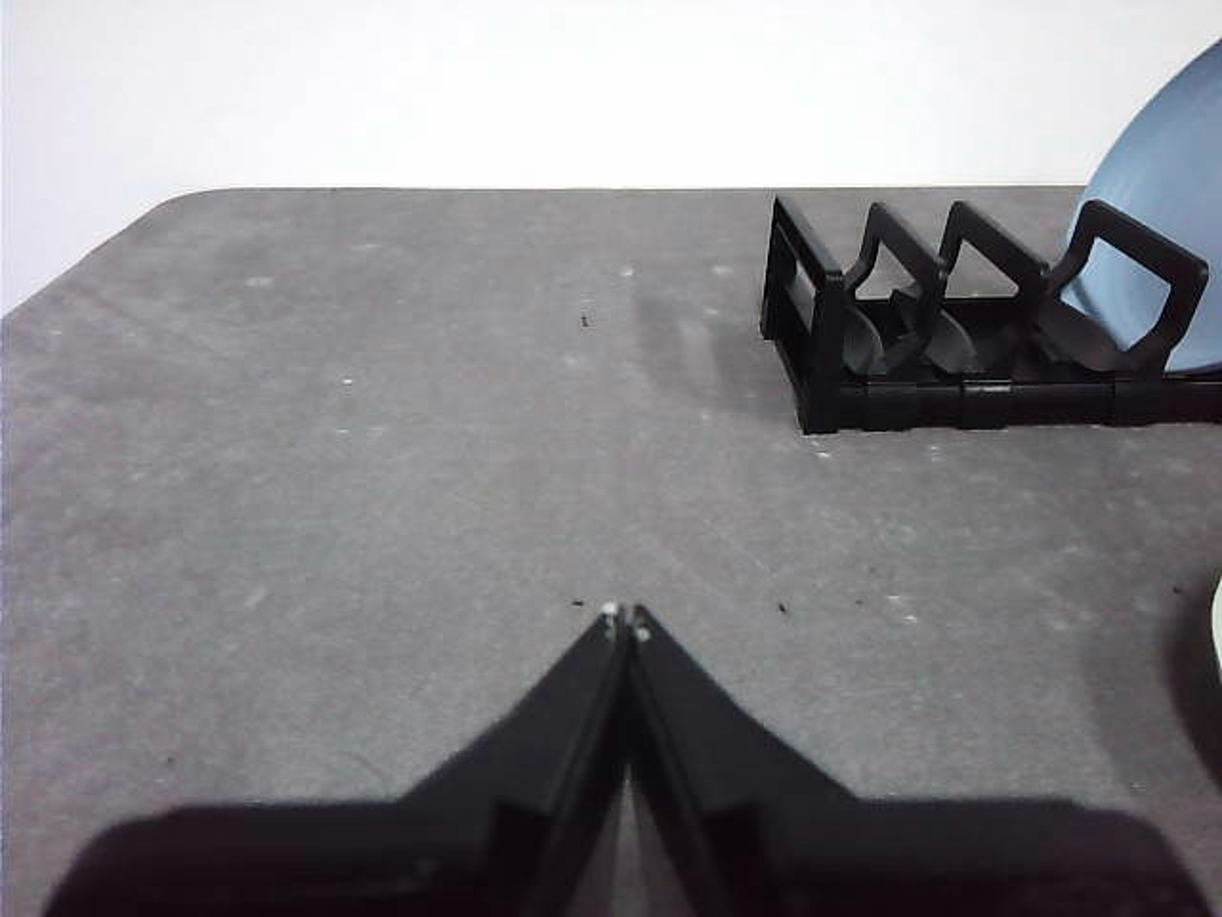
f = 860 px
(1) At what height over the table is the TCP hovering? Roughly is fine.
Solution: The drop is 12 cm.
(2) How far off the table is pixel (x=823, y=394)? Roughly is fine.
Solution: It's 2 cm up.
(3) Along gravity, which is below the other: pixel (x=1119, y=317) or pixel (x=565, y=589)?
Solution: Pixel (x=565, y=589) is lower.
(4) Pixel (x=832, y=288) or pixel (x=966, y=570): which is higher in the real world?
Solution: Pixel (x=832, y=288) is higher.
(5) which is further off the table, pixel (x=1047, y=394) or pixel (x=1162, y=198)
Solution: It's pixel (x=1162, y=198).
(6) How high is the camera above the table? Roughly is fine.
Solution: The camera is at 21 cm.
